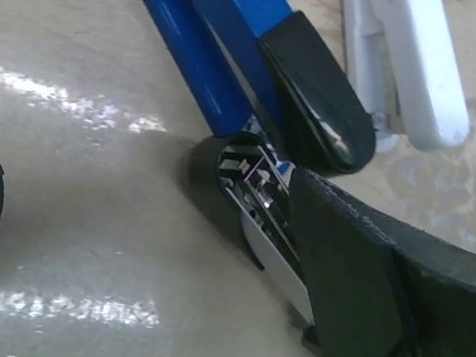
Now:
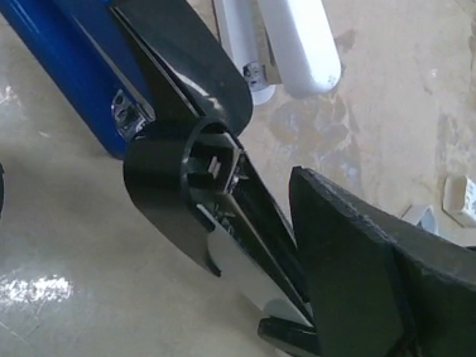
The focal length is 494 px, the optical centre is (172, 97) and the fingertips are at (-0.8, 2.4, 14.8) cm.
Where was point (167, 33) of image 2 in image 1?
[305, 71]
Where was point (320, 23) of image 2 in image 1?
[451, 81]
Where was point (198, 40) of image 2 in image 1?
[332, 82]
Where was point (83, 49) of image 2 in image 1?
[226, 77]
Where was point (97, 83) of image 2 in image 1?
[233, 108]
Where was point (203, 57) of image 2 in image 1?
[334, 97]
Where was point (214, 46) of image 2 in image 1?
[345, 88]
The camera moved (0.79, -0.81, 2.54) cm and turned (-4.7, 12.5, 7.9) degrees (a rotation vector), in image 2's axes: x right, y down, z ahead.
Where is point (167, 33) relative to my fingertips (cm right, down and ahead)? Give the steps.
In image 1: (305, 71)
Lens distortion: small
Corrected for the turn = (305, 71) rotated by (4.7, -12.5, -7.9) degrees = (188, 21)
Parallax in x = 188 - 167 = 21 px
Pixels from centre = 188 - 172 = 16 px
Depth = (focal length · move right - pixels from centre · move ahead) / parallax = (494 · 0.79 - 16 · 2.54) / 21 = (390.26 - 40.64) / 21 = 349.62 / 21 = 16.6 cm
Right of the camera = (x - centre x) · depth / focal length = (167 - 172) · 16.6 / 494 = -0.2 cm
Down from the camera = (y - centre y) · depth / focal length = (33 - 97) · 16.6 / 494 = -2.2 cm
Offset = (right, down, depth) - fingertips = (-0.2, -2.2, 16.6) - (-0.8, 2.4, 14.8) = (0.6, -4.6, 1.8) cm
Between the fingers? no
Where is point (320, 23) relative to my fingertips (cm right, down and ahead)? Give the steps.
In image 1: (451, 81)
Lens distortion: small
Corrected for the turn = (451, 81) rotated by (4.7, -12.5, -7.9) degrees = (318, 15)
Parallax in y = 15 - 23 = -8 px, too small to triangulate
Depth ≈ 22.7 cm
Right of the camera = (x - centre x) · depth / focal length = (320 - 172) · 22.7 / 494 = 6.8 cm
Down from the camera = (y - centre y) · depth / focal length = (23 - 97) · 22.7 / 494 = -3.4 cm
Offset = (right, down, depth) - fingertips = (6.8, -3.4, 22.7) - (-0.8, 2.4, 14.8) = (7.6, -5.8, 7.9) cm
Between the fingers? no
